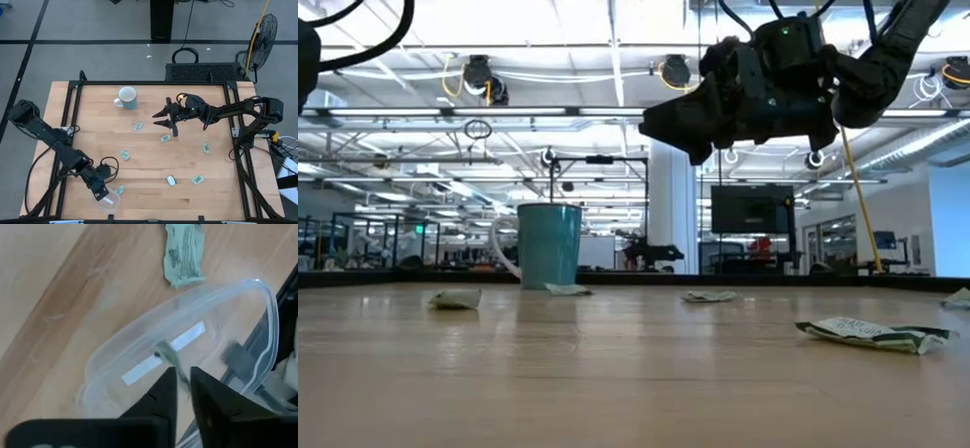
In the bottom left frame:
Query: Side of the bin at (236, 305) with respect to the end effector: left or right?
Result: right
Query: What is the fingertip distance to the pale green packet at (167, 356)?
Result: 5 cm
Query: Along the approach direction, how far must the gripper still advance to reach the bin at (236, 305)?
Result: 9 cm
